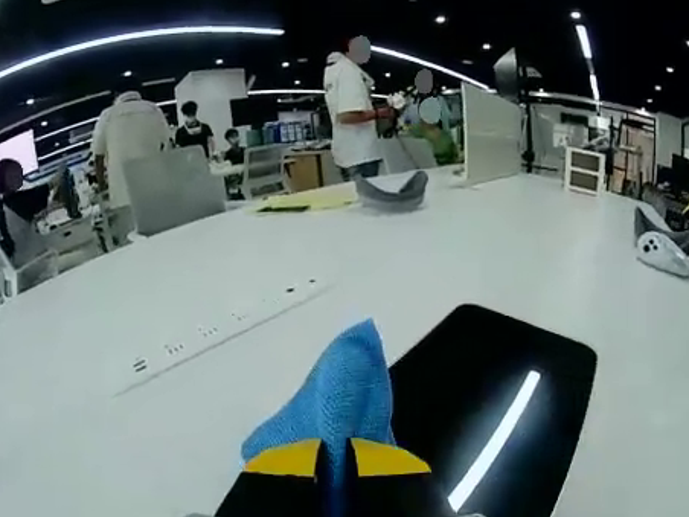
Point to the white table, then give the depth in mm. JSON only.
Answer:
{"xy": [66, 429], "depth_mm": 170}

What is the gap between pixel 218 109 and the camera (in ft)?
17.324

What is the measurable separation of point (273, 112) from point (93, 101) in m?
3.736

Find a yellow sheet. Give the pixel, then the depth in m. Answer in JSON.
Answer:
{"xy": [294, 205], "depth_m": 0.817}

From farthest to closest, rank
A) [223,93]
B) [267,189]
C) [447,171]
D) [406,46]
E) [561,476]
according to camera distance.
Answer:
[223,93] > [406,46] > [267,189] > [447,171] > [561,476]

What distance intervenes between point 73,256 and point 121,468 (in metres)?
2.295

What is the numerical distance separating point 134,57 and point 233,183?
3163 mm

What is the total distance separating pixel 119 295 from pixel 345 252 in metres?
0.373

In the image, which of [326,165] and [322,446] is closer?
[322,446]

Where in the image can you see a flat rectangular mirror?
[500,398]

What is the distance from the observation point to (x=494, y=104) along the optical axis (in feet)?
3.601

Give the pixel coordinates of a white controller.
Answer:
[663, 250]

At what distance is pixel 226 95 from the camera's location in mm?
5334

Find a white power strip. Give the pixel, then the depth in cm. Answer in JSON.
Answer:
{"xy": [226, 330], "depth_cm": 31.4}

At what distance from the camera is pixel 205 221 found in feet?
2.692

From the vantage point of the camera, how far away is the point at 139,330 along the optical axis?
32.0 cm

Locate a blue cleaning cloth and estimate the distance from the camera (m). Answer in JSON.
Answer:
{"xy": [337, 398], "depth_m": 0.125}

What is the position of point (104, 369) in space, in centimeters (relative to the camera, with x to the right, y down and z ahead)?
(-24.9, 10.7, 25.0)

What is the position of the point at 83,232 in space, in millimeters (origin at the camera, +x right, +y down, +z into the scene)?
(-1831, -253, 1720)

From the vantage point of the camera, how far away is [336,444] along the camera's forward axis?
10.7 cm

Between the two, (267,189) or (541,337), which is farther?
(267,189)

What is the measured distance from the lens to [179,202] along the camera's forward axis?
1.359m

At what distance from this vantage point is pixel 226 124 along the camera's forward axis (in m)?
5.392
